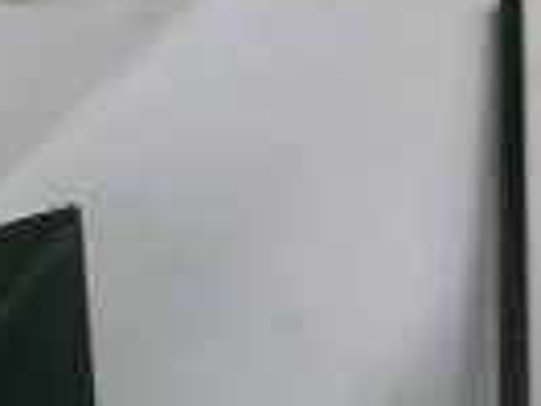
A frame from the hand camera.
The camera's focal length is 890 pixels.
* **which farther the surface at (395, 153) or the surface at (71, 383):** surface at (395, 153)
* **camera depth of the surface at (129, 285) (inches):** 6.7
* **larger camera distance the surface at (247, 264) or the surface at (2, 403):** surface at (247, 264)
* **distance camera to the surface at (514, 120) (inches):** 7.8
* **distance from camera to the surface at (190, 96) (inches):** 7.9
